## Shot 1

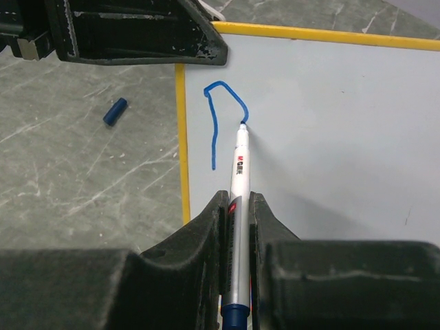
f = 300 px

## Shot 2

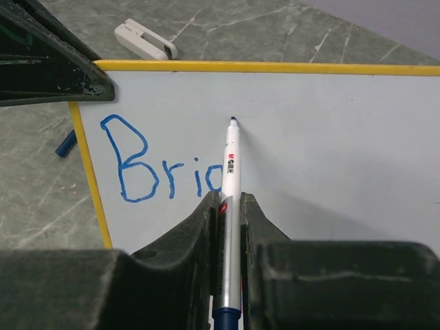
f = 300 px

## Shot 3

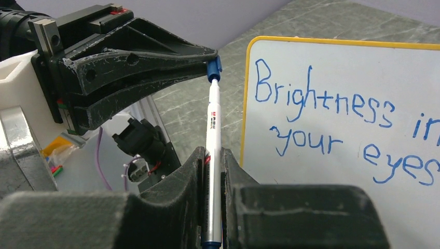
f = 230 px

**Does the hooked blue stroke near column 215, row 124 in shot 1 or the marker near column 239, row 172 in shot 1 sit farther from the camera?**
the hooked blue stroke

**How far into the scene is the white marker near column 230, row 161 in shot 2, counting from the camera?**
16.3cm

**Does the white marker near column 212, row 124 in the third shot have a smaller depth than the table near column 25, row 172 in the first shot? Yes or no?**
yes

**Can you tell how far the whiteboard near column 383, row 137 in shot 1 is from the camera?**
20.8cm

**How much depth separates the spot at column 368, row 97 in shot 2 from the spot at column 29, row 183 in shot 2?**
23.0cm

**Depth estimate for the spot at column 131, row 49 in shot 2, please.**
49.7cm

